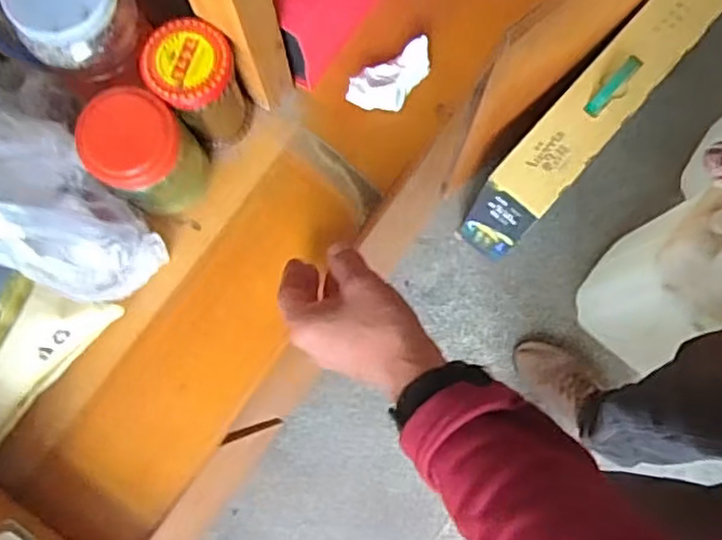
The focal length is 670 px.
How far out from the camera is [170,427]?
0.545m

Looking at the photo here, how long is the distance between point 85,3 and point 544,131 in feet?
2.207

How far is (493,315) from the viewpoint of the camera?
4.040ft

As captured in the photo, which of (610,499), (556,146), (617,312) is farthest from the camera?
(617,312)

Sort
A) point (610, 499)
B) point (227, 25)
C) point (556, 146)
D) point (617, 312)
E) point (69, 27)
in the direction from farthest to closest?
1. point (617, 312)
2. point (556, 146)
3. point (227, 25)
4. point (69, 27)
5. point (610, 499)

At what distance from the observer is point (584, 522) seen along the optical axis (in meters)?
0.315

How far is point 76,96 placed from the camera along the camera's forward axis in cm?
51.2

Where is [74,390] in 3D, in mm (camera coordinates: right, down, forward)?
(-233, 98, 544)

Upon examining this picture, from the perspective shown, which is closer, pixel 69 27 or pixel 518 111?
pixel 69 27

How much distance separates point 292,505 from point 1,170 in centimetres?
88.2

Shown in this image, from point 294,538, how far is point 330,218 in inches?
30.09

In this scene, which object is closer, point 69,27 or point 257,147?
point 69,27

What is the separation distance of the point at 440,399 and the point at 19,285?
291 mm

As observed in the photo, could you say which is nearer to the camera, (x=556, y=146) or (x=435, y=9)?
(x=435, y=9)

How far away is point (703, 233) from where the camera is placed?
2.778 feet

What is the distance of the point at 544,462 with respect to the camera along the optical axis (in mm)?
351

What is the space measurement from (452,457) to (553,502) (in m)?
0.056

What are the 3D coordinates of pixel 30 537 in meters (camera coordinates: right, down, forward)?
(-0.239, 0.193, 0.485)

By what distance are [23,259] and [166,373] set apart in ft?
0.497

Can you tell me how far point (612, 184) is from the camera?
1281 millimetres

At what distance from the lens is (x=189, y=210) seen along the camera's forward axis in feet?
1.856

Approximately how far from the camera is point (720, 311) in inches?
33.74

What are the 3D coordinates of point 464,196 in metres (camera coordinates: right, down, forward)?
(0.191, -0.137, 1.240)
